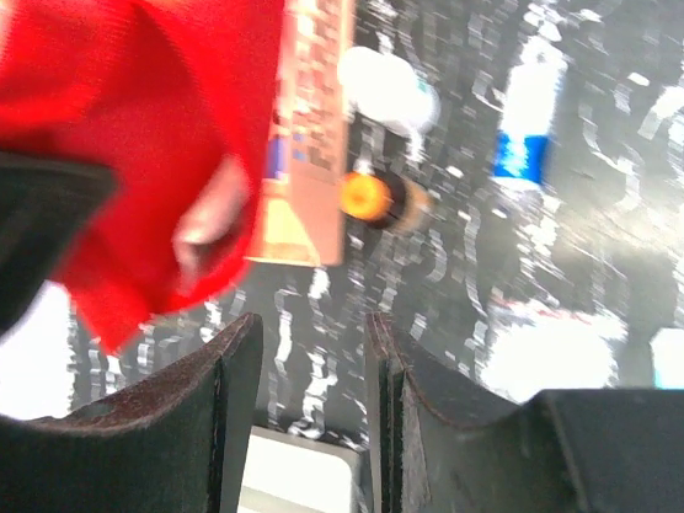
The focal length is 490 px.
Seen from the camera, point (520, 337) lies at a depth of 36.5 cm.
Seen from the camera, point (532, 251) lies at a depth of 36.1 cm.
Seen from the camera, point (474, 48) lies at a depth of 38.1 cm.
Seen from the camera, point (352, 463) lies at a depth of 41.6 cm.
Seen from the camera, point (100, 277) lies at a depth of 21.0 cm.
Seen from the camera, point (359, 183) lies at a depth of 31.9 cm.
Relative to the camera, point (55, 218) sits at a depth of 17.5 cm.
